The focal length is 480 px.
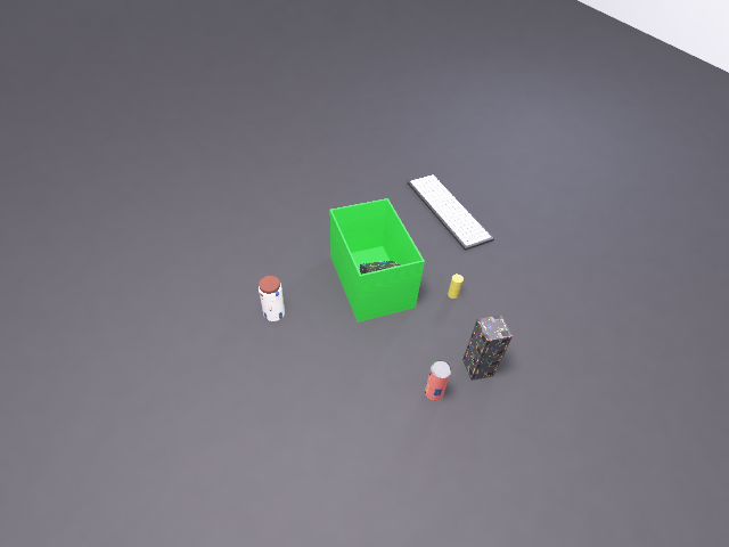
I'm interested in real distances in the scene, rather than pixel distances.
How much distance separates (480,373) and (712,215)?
1.333 metres

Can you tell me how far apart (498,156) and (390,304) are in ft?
3.457

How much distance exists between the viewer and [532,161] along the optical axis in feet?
7.039

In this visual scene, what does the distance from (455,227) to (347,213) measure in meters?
0.463

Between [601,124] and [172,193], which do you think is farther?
[601,124]

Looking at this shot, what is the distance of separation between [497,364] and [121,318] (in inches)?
45.13

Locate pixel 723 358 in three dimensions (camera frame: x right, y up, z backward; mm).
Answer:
(1112, -262, -1471)

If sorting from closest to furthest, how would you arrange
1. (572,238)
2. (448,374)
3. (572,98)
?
(448,374), (572,238), (572,98)

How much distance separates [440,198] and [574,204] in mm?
558

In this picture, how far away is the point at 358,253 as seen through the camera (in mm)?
1708

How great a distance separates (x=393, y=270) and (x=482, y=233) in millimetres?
566

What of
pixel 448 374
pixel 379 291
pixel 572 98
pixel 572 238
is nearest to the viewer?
pixel 448 374

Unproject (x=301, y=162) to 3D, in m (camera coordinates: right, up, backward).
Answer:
(-0.275, 0.483, -2.070)

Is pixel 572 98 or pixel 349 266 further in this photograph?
pixel 572 98

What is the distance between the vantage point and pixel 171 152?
208.2cm

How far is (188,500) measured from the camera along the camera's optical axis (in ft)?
3.728

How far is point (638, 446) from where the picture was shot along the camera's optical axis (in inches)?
50.06

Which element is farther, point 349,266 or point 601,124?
point 601,124

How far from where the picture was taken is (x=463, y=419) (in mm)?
1302

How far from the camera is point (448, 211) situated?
1.866 meters

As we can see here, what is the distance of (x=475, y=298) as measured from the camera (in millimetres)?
1594

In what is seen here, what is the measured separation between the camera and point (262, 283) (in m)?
1.404

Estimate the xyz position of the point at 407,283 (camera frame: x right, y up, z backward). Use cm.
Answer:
(13.0, -2.9, -144.4)
